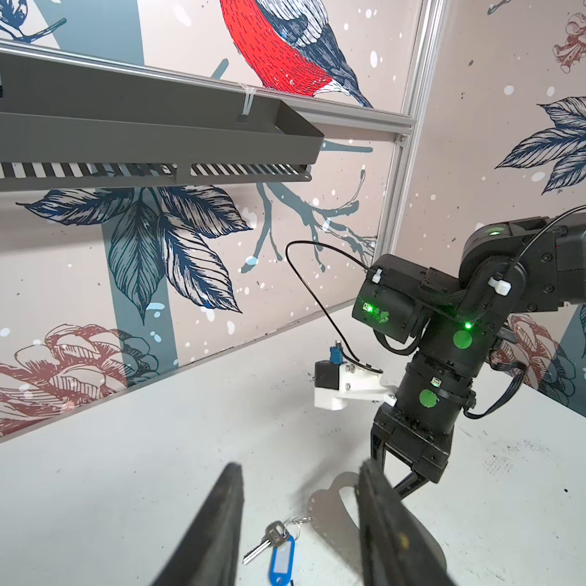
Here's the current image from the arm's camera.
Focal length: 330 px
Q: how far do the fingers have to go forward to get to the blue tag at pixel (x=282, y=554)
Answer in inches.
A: 5.1 inches
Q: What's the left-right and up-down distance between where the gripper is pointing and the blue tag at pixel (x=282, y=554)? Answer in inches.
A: left by 0.7 inches / down by 12.0 inches
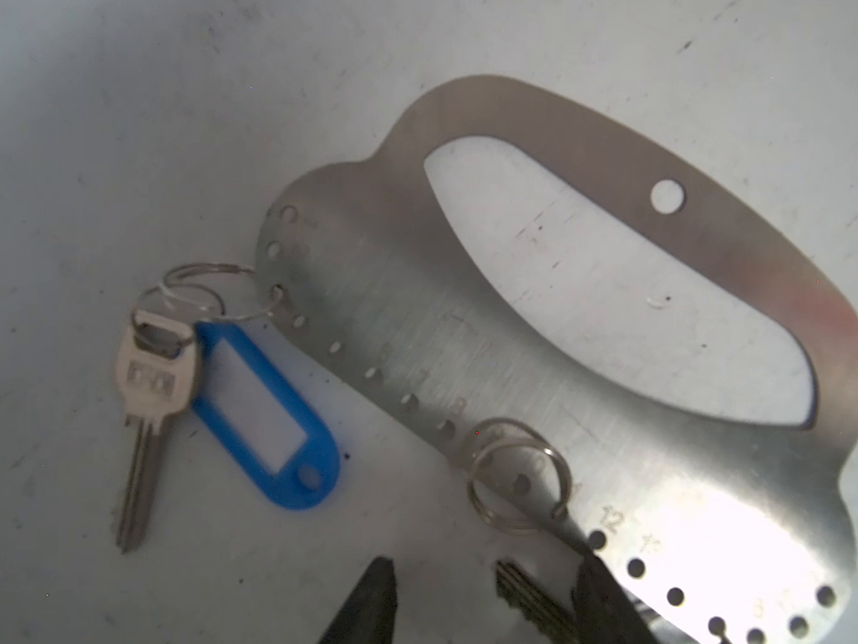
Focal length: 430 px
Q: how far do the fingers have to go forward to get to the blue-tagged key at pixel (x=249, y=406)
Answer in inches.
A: 0.9 inches
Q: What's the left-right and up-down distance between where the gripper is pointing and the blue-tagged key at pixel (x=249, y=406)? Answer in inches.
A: left by 2.2 inches / up by 1.0 inches
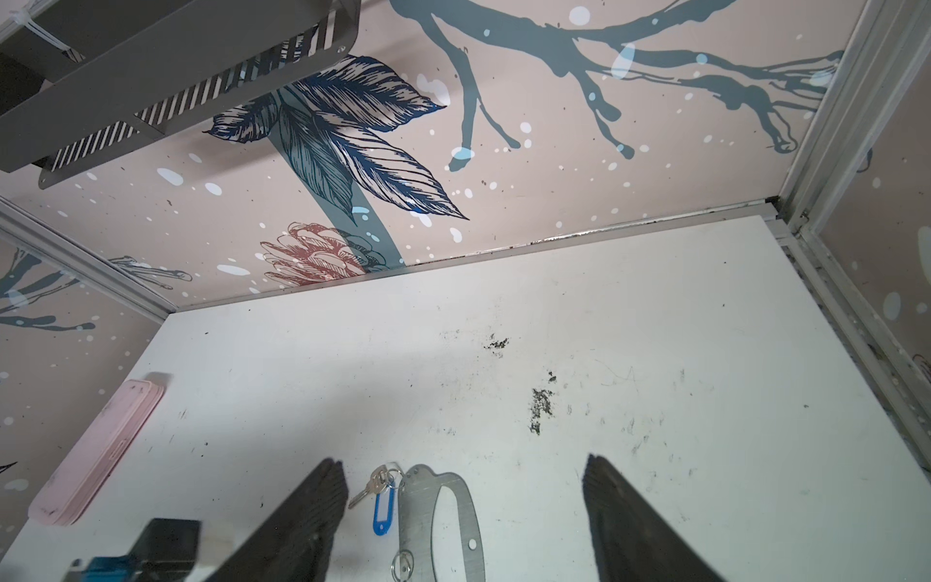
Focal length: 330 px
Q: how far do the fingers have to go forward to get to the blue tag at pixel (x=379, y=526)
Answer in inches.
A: 5.6 inches
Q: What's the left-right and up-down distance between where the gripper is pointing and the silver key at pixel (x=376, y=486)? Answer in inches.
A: left by 4.0 inches / down by 10.6 inches
